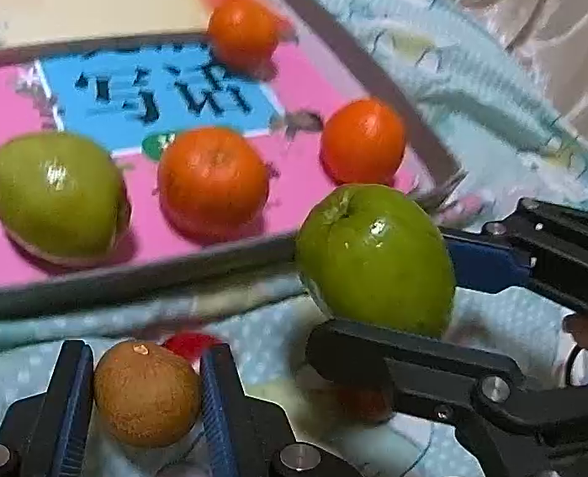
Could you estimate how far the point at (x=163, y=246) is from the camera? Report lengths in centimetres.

18.7 cm

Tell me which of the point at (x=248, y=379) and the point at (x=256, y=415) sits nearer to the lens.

the point at (x=256, y=415)

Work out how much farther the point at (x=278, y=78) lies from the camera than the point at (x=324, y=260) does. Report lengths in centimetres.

14.7 cm

